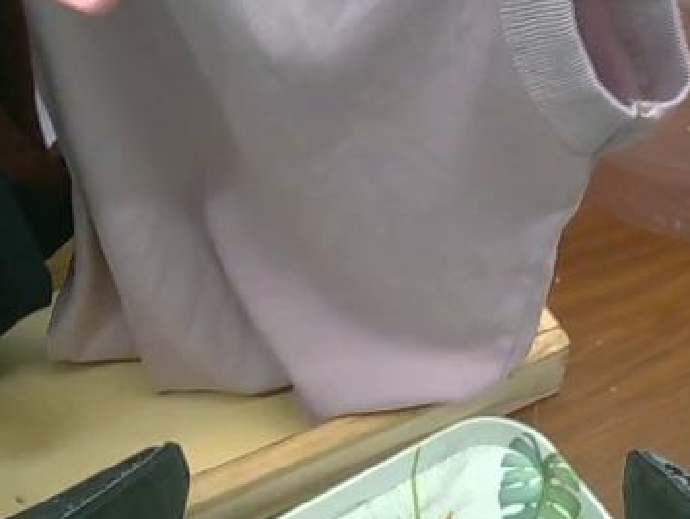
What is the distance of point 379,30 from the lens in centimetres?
26.9

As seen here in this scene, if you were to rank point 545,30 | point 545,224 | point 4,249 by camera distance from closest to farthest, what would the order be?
point 545,30, point 545,224, point 4,249

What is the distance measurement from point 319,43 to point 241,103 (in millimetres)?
51

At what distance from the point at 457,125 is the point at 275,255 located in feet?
0.448

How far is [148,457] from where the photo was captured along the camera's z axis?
0.451 feet

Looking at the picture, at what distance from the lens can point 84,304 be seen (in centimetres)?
44.9

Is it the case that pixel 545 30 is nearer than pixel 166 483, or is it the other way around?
pixel 166 483

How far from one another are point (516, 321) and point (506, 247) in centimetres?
5.5

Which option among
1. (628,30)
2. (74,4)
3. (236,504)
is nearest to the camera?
(74,4)

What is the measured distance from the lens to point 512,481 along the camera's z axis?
433 millimetres

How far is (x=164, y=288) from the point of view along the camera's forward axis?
414 millimetres

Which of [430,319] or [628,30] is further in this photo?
[430,319]

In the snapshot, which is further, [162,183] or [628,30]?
[162,183]

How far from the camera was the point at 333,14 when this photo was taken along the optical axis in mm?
270

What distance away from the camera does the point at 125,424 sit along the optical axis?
0.478m

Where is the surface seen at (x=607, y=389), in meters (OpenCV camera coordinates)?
(0.172, 0.085, 0.475)

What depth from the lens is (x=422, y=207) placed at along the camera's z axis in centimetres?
32.2

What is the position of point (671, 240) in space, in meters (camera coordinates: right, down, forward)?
(0.249, -0.016, 0.558)

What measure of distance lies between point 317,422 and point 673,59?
0.855ft

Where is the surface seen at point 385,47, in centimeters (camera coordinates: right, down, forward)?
(1.5, -7.3, 27.3)

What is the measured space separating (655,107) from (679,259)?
31.0 cm

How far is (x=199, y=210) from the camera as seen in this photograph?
0.397 metres

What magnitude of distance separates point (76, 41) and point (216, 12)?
7.3cm
